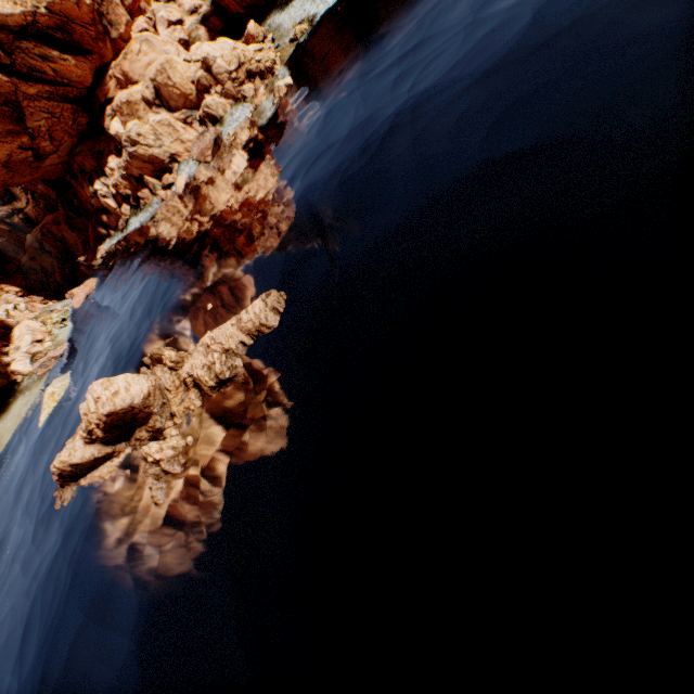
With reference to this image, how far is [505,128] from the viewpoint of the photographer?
11609 millimetres

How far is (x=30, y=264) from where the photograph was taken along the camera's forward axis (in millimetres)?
71812

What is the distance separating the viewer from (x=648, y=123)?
855 cm

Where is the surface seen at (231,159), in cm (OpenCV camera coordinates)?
(-1065, -1725, 3200)

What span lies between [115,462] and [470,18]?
91.4 ft

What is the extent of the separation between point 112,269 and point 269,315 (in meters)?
38.2

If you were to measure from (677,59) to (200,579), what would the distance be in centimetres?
1942

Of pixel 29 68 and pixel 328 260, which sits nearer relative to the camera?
pixel 328 260

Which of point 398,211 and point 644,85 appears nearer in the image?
point 644,85

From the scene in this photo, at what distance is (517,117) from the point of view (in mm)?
11508

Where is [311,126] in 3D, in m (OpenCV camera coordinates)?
(-2.34, -14.68, 23.08)

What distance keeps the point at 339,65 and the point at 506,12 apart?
14506mm

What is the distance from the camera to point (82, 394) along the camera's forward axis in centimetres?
2598

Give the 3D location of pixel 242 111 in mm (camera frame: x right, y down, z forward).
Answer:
(-11422, -25743, 37875)

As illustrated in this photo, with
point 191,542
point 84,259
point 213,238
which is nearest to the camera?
point 191,542

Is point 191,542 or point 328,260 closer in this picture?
point 191,542

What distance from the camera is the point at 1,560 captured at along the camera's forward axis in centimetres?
2048

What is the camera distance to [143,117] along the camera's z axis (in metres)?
40.5

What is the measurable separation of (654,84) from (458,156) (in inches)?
207

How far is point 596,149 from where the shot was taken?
29.9 feet

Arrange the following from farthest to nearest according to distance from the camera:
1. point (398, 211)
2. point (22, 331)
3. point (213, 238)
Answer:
point (22, 331), point (213, 238), point (398, 211)

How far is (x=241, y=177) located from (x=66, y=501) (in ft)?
80.3

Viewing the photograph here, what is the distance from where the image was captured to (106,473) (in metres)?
17.4
